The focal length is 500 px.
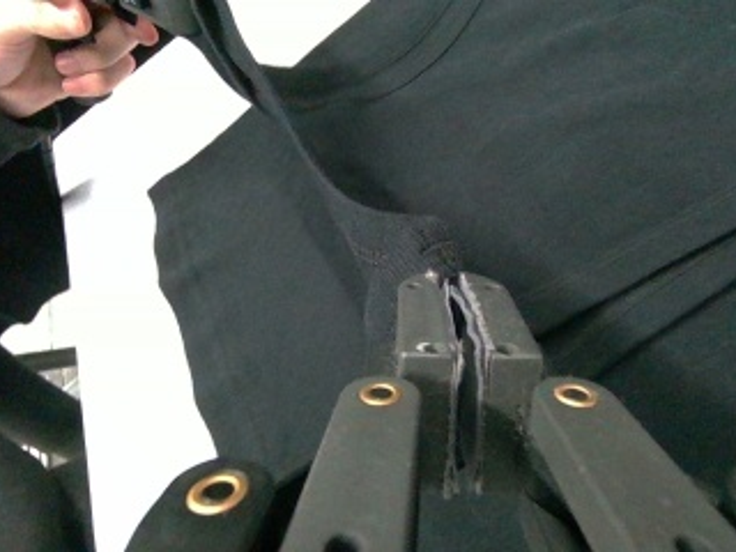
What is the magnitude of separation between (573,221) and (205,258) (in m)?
0.177

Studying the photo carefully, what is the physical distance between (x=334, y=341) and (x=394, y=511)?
0.143 meters

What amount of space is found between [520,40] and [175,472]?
246 millimetres

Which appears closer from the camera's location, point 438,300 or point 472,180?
point 438,300

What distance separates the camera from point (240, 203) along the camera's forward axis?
273mm

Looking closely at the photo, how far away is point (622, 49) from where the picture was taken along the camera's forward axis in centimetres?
20.0

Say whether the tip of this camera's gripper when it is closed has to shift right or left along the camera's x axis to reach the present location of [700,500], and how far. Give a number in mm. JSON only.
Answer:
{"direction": "right", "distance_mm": 18}

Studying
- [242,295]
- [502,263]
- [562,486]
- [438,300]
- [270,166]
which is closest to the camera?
[562,486]

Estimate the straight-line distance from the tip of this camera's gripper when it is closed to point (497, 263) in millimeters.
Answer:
71

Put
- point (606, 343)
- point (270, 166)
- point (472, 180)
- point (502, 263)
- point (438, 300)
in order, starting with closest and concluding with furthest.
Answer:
point (438, 300), point (606, 343), point (502, 263), point (472, 180), point (270, 166)

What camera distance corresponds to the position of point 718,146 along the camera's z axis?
0.158 m

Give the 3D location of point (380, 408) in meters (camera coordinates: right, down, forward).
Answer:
(0.002, 0.018, 0.068)

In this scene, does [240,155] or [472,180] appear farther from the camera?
[240,155]

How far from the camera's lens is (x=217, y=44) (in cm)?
21.8

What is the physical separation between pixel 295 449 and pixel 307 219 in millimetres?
107

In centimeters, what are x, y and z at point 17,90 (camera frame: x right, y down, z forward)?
(-20.3, -10.7, 30.0)

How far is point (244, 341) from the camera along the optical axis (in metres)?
0.212

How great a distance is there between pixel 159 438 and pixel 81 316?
122 millimetres

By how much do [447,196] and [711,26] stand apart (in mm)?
120

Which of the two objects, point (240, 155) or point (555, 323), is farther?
point (240, 155)

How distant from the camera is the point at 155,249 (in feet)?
0.969

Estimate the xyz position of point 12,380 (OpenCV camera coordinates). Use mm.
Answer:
(-303, 90, 443)

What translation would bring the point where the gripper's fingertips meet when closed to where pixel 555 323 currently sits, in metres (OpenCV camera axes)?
(0.042, 0.008, 0.040)

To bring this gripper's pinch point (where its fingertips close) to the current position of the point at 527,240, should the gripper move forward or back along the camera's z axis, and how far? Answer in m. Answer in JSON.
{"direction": "forward", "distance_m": 0.062}

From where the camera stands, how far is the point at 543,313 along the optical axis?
15.5cm

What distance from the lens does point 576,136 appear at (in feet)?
0.619

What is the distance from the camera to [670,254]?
5.81 inches
